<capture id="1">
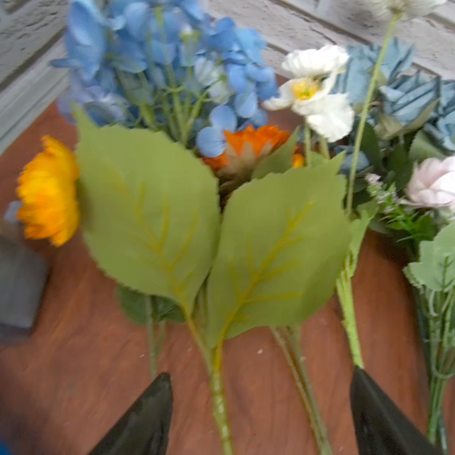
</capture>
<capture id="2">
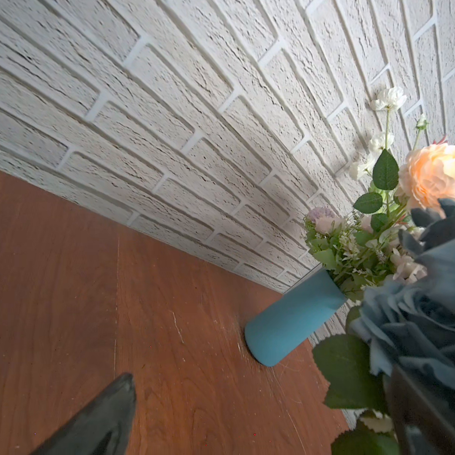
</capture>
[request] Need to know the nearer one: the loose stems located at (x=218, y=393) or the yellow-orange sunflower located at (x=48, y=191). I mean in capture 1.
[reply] yellow-orange sunflower
